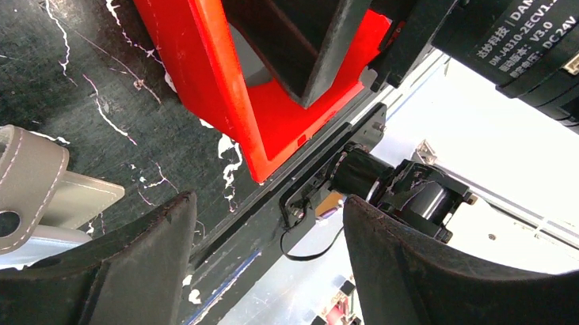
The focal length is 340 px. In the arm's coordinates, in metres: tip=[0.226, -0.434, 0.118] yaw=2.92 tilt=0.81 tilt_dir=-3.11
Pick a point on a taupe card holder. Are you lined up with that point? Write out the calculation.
Taupe card holder: pixel (12, 190)
Going straight down, the gripper lands at: (145, 111)
Offset right in the image ≈ -0.076 m
Offset up in the image ≈ 0.029 m, ignoring height (the point only appears below the landing spot because of the viewpoint)
Image right, in the arm's axes = (cos(yaw), sin(yaw)) = (cos(2.92), sin(2.92)) = (-0.976, 0.220)
Image up, in the arm's axes = (-sin(yaw), cos(yaw)) = (-0.220, -0.976)
Move = offset right · image right + offset up · image up = -0.076 · (-0.976, 0.220) + 0.029 · (-0.220, -0.976) = (0.068, -0.045) m
New position = tip + move = (0.226, -0.434) + (0.068, -0.045) = (0.294, -0.479) m
Length of the move = √(0.068² + (-0.045)²) = 0.082 m
Lined up (within 0.02 m)? 0.082 ≥ 0.02, so no
